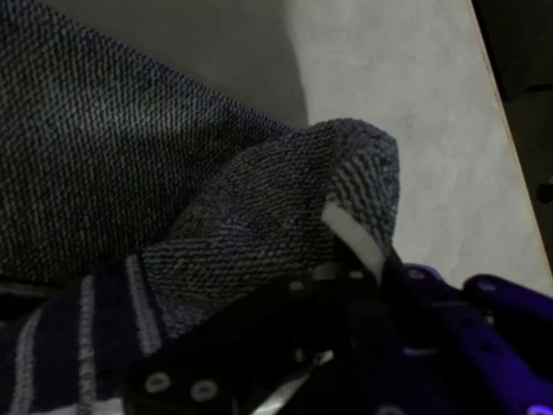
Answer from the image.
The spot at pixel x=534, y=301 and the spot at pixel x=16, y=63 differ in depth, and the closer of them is the spot at pixel x=534, y=301.
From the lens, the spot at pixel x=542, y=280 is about 59.1 centimeters away.
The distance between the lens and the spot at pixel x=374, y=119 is 33.4 centimeters.
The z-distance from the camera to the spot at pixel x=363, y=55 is 31.1 centimeters.
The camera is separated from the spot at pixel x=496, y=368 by 8.0 centimeters.
